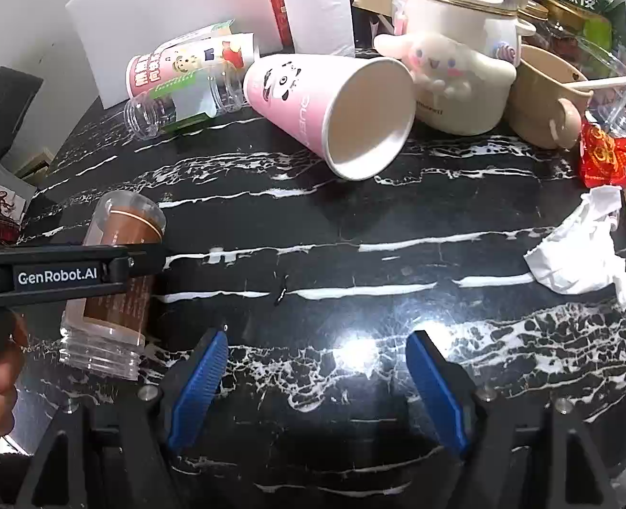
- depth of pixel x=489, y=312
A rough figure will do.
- 0.15 m
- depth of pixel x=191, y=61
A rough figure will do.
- 0.27 m
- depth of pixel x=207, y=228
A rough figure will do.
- 0.22 m
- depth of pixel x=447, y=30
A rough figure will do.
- 0.14 m
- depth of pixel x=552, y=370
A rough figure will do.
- 0.13 m
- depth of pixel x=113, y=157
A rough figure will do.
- 0.30 m
